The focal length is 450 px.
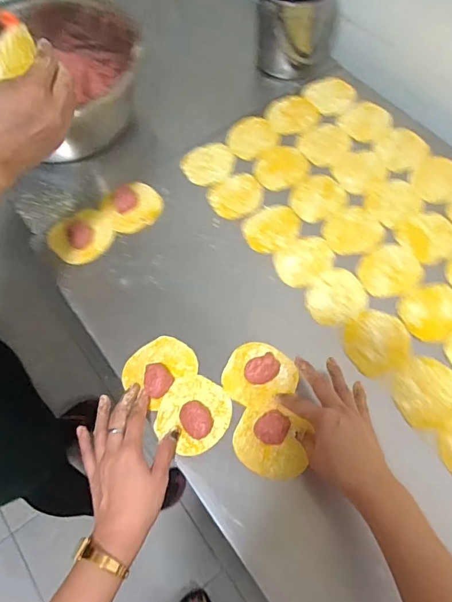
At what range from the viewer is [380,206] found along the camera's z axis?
645 mm

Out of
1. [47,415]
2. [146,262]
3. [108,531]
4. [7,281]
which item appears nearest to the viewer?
[108,531]

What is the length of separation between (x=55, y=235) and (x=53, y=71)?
9.49 inches

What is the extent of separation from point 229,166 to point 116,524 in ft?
1.64

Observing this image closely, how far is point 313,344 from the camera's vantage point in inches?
22.02

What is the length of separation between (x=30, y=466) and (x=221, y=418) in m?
0.45

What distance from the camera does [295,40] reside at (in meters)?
0.72

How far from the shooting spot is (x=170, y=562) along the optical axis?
112.9 cm

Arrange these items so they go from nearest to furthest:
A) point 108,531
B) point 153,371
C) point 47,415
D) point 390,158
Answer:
point 108,531
point 153,371
point 390,158
point 47,415

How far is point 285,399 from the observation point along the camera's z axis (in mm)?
496

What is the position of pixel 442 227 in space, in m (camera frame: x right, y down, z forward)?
(0.300, -0.101, 0.623)

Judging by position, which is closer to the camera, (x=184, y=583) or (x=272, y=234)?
(x=272, y=234)

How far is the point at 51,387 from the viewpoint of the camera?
1.50 meters

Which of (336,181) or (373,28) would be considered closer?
(336,181)

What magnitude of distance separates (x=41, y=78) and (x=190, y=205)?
0.28m

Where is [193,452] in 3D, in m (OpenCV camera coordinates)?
(-0.036, 0.166, 0.494)

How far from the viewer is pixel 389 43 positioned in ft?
2.61

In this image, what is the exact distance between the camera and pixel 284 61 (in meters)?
0.77

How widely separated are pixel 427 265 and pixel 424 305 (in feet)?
0.20

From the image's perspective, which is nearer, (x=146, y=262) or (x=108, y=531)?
(x=108, y=531)

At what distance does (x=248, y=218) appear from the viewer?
0.64 meters

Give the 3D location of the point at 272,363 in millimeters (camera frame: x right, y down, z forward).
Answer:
(54, 72, 521)

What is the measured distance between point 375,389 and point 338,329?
8.4 cm
